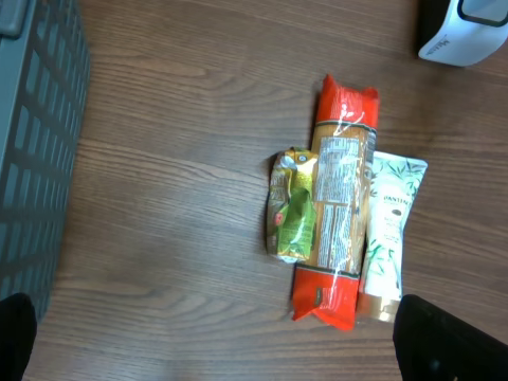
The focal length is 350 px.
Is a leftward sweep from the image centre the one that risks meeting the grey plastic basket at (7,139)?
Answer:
yes
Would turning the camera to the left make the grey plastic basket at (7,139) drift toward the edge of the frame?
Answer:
no
